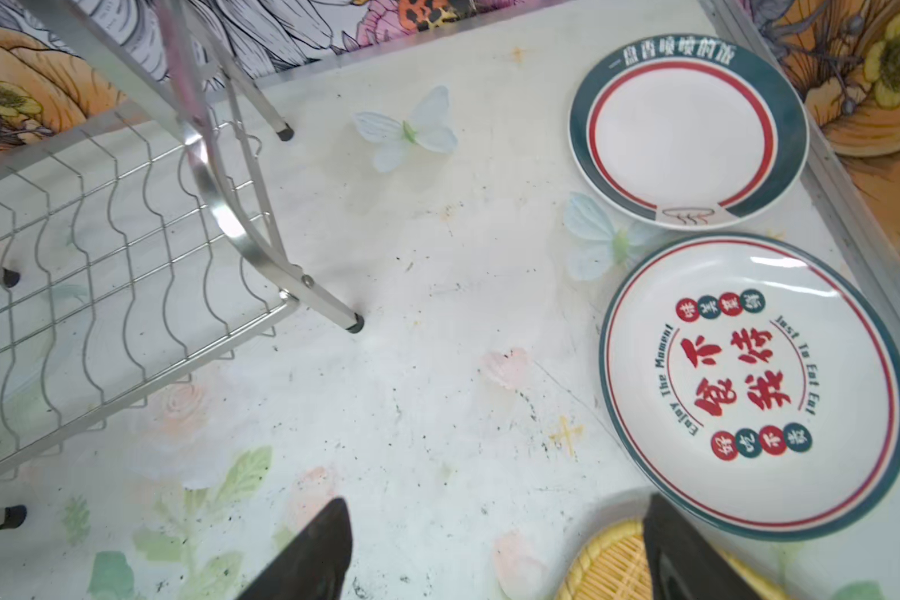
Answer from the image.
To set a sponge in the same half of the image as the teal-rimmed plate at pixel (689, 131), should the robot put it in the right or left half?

Right.

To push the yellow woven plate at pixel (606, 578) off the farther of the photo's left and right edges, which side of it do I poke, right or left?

Right.

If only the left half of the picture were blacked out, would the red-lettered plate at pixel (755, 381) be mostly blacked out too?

No.

